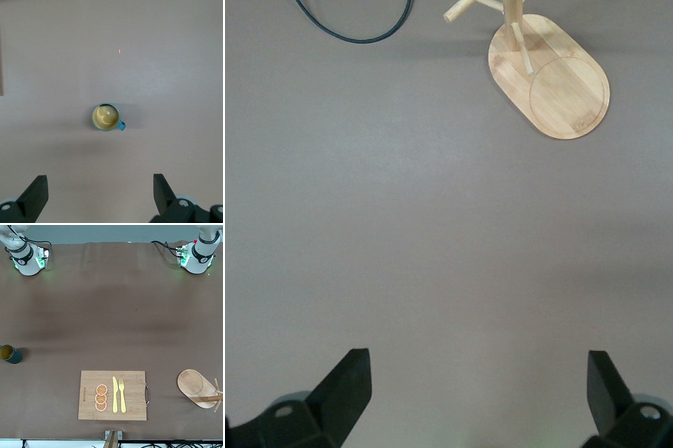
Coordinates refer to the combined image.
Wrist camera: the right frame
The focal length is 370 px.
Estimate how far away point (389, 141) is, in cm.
62.8
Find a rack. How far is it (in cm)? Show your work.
Pixel: (550, 77)
Opposite edges: (501, 89), (561, 29)
Size in pixels = √((561 − 501)² + (89 − 29)²) = 85 px
Actual size ≈ 13.2 cm
Distance from the camera = focal length × actual size / size in pixels = 370 × 13.2 / 85 = 57.5 cm
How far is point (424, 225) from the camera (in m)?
0.647
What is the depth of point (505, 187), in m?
0.630
